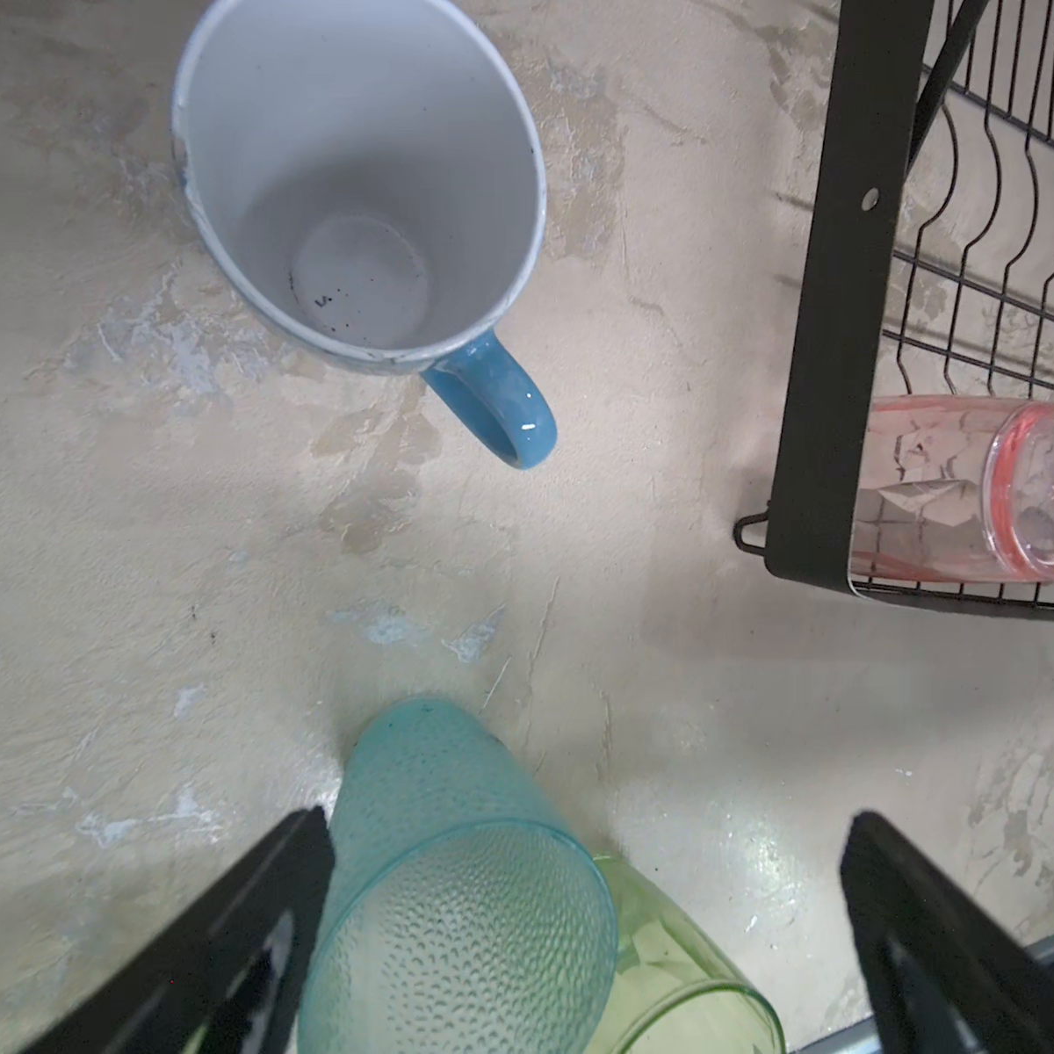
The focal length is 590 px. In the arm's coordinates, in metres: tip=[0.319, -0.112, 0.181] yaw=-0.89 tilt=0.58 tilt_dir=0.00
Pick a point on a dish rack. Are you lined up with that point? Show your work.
Dish rack: pixel (1035, 257)
Where the gripper would land: (437, 629)
Offset right in the picture ≈ 0.358 m
Offset up in the picture ≈ 0.189 m
Picture right, in the arm's axes = (cos(yaw), sin(yaw)) = (cos(-0.89), sin(-0.89)) = (0.629, -0.777)
Picture up, in the arm's axes = (-sin(yaw), cos(yaw)) = (0.777, 0.629)
Move = offset right · picture right + offset up · picture up = 0.358 · (0.629, -0.777) + 0.189 · (0.777, 0.629) = (0.372, -0.159) m
Target = tip + move = (0.319, -0.112) + (0.372, -0.159) = (0.691, -0.271) m
Length of the move = √(0.372² + (-0.159)²) = 0.405 m
Lined up (within 0.02 m)? 0.405 ≥ 0.02, so no
